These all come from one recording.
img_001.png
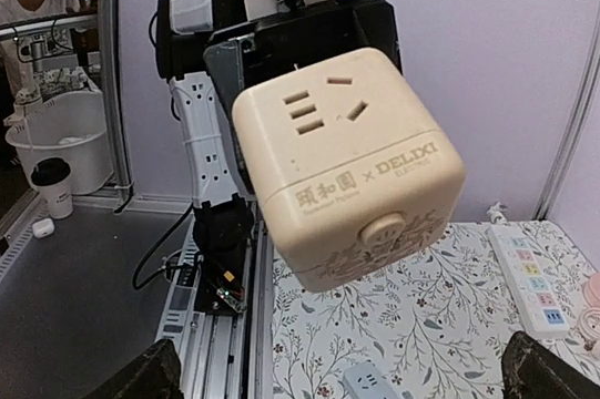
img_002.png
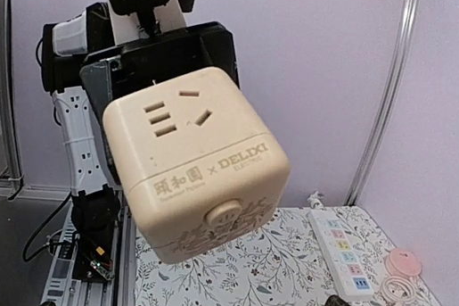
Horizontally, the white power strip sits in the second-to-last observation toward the right.
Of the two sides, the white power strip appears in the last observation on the right.
